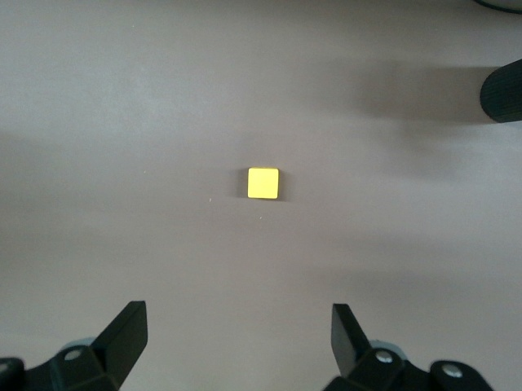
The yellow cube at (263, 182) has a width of 5 centimeters.
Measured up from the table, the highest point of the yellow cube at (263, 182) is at 5 centimeters.
